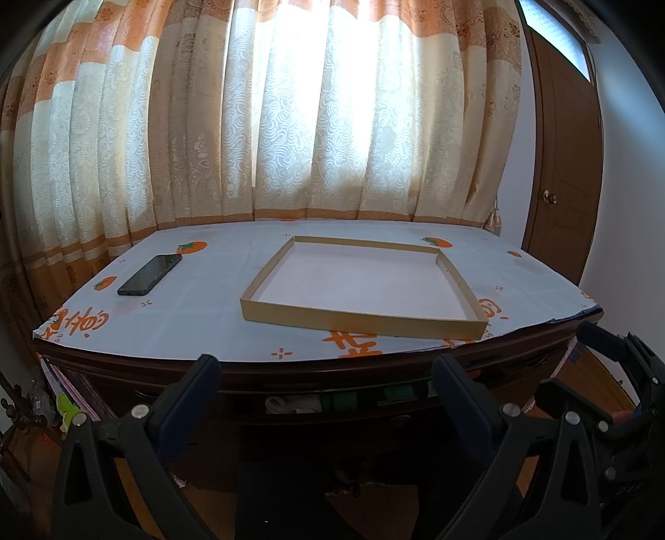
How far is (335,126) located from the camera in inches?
24.01

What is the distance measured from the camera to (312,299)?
36.3 cm

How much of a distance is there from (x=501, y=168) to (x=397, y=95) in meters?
0.463

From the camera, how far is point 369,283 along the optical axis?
40.6 centimetres

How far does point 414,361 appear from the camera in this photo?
0.257 metres

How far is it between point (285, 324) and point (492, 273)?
1.406 ft

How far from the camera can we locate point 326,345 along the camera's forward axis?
27.7 cm

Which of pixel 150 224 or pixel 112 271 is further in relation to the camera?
pixel 150 224

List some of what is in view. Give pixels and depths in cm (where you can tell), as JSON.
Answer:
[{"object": "drawer", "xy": [374, 420]}, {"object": "black phone", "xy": [149, 275], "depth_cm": 40.7}, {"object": "shallow tan cardboard tray", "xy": [362, 285], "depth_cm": 40.0}, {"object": "wooden door", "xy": [565, 174]}]

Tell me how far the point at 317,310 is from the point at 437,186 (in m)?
0.665

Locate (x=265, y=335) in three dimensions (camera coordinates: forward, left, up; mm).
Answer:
(290, 71, -61)

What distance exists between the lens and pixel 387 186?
0.724 metres

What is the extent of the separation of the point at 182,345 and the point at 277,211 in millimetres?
560

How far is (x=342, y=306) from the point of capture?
1.142 ft

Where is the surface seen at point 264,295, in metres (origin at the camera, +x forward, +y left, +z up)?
(0.369, 0.089, -0.019)

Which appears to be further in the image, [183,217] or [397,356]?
[183,217]

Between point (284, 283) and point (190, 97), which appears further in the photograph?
point (190, 97)

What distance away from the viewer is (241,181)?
26.36 inches
